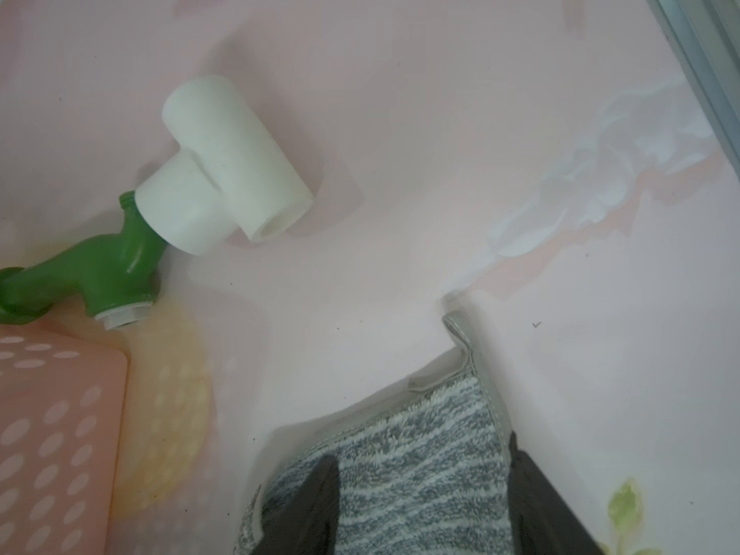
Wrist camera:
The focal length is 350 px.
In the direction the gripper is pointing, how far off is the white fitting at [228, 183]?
8.3 cm
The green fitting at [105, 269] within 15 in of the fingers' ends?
yes
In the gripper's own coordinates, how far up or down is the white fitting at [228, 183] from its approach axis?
up: 5.7 cm
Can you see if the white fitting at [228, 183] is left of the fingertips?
yes
